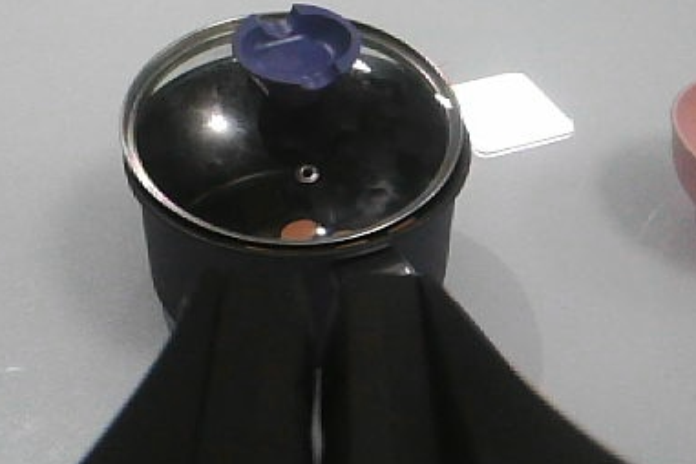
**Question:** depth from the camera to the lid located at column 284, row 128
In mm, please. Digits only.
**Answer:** 424

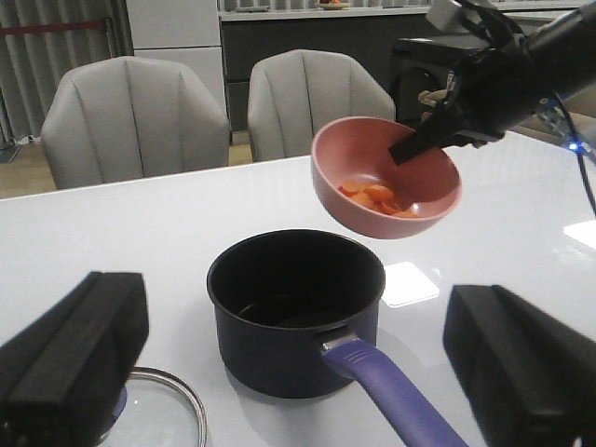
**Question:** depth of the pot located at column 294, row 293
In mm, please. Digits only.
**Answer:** 534

